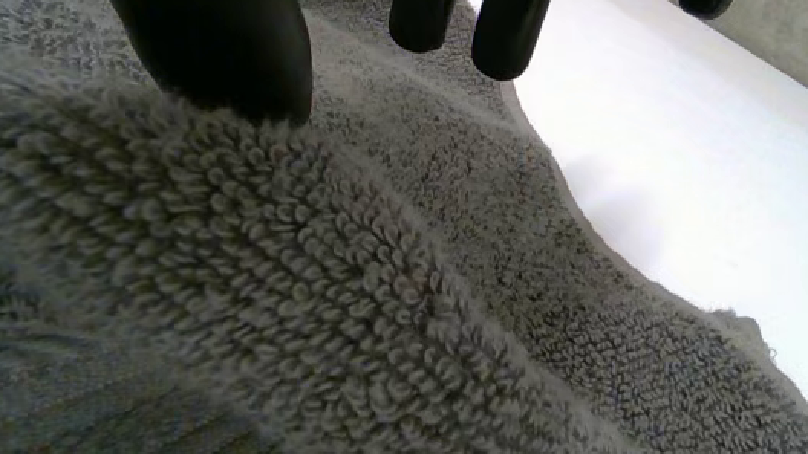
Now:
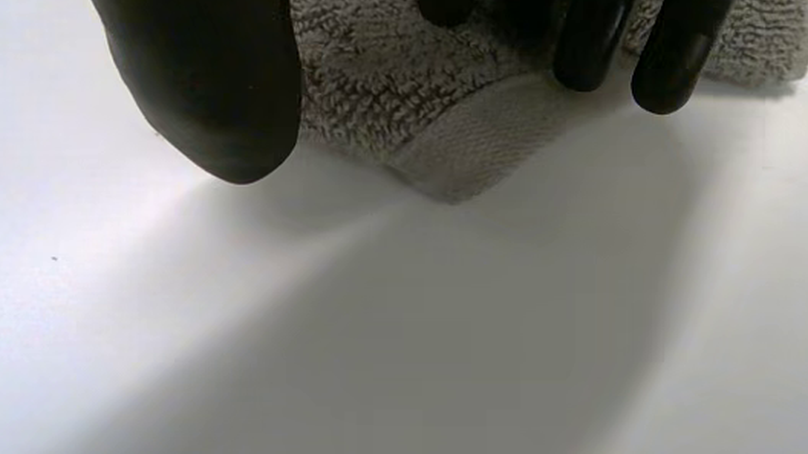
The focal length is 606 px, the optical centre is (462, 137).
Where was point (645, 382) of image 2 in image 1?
out of view
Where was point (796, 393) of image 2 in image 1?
out of view
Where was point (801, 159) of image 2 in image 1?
out of view
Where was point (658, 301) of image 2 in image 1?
out of view
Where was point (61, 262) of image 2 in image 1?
out of view
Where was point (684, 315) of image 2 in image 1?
out of view
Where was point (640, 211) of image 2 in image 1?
out of view
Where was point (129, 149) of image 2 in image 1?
out of view
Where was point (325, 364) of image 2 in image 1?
out of view
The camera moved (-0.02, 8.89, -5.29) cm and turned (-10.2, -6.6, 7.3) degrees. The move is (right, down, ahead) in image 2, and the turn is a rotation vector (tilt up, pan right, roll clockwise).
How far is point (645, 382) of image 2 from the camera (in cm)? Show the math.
In image 1: out of view, so can't triangulate
Depth by eye ≈ 11.5 cm
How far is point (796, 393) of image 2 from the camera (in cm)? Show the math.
In image 1: out of view, so can't triangulate
Depth by eye ≈ 12.0 cm
